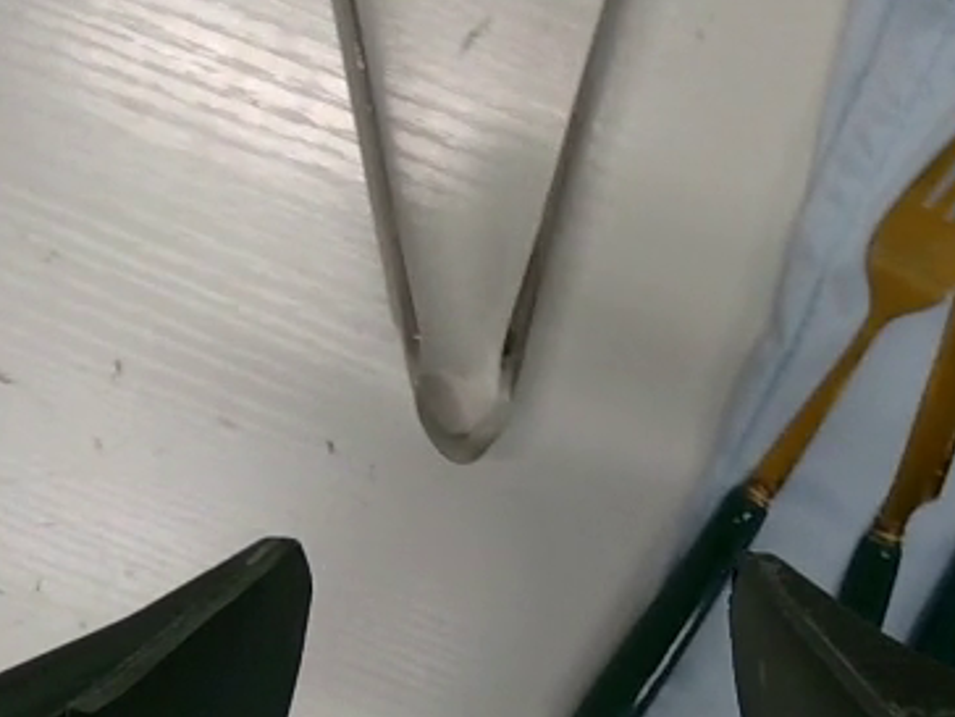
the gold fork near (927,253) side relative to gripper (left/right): Right
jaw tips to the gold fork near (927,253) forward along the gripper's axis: 10.1 cm
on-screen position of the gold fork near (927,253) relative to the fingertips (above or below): Above
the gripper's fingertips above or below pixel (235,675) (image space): Above
